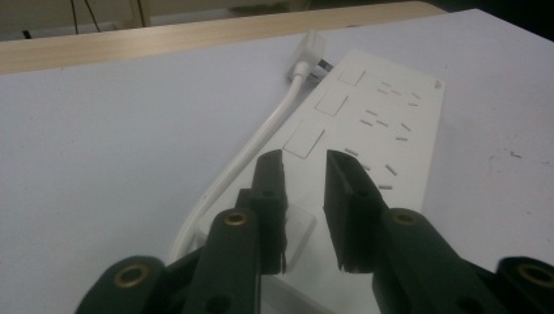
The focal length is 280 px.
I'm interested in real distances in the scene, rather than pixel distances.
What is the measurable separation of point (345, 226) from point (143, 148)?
137mm

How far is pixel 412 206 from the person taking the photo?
0.14 metres

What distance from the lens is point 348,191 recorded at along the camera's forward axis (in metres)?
0.08

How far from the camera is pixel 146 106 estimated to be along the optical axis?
0.640ft

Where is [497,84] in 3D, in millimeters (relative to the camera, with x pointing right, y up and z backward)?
(234, 76, -296)

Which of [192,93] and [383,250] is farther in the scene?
[192,93]

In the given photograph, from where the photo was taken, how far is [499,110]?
10.26 inches

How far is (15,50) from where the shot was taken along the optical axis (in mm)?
250

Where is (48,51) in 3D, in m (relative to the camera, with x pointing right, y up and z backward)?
(-0.206, 0.095, -0.254)

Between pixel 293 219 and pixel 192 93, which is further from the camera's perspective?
pixel 192 93

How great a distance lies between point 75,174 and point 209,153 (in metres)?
0.07

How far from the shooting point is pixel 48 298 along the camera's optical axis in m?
0.11

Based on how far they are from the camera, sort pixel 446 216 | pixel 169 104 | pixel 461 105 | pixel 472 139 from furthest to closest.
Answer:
pixel 461 105 → pixel 472 139 → pixel 169 104 → pixel 446 216

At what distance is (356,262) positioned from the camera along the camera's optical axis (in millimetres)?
79

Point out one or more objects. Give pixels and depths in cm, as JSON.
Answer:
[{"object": "plug", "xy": [312, 50], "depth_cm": 21.9}, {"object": "white power strip", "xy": [373, 131], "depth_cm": 17.4}]

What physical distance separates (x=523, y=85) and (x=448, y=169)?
0.660ft

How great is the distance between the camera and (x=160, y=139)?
0.579 feet

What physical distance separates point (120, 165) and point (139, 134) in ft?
0.09
